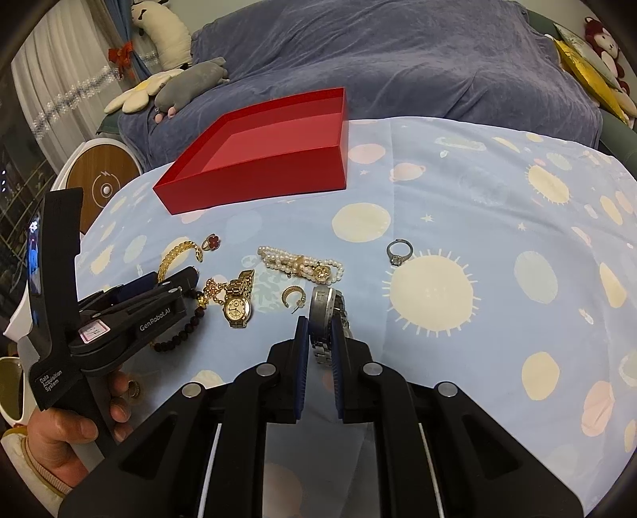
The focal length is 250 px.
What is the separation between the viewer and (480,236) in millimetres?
170

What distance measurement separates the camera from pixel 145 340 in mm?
109

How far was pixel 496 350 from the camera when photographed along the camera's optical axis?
0.118 meters

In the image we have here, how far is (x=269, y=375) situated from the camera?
0.234 feet

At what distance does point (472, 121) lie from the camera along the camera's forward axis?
590mm

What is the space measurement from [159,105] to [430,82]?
46.25 inches

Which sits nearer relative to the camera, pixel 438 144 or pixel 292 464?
pixel 292 464

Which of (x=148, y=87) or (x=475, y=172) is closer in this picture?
(x=475, y=172)

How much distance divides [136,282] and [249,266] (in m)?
0.117

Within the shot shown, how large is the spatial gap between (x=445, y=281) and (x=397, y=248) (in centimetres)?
4.6

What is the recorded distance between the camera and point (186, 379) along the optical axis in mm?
149

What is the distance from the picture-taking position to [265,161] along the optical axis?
0.218 metres

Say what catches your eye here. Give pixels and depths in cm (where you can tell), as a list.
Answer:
- red flower [210,242]: 22.9 cm
- gold watch [236,307]: 17.1 cm
- pearl bracelet [301,264]
- silver watch [328,309]: 11.4 cm
- gold hoop earring [293,297]
- patterned blue cloth [477,199]: 19.2 cm

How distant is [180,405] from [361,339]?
115 millimetres

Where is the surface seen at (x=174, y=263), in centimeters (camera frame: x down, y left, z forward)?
(0.5, 15.3, 22.9)

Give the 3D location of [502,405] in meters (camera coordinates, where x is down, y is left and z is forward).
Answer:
(0.088, -0.110, 0.095)

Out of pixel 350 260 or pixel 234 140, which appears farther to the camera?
pixel 234 140

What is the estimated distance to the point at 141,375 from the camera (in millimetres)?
155
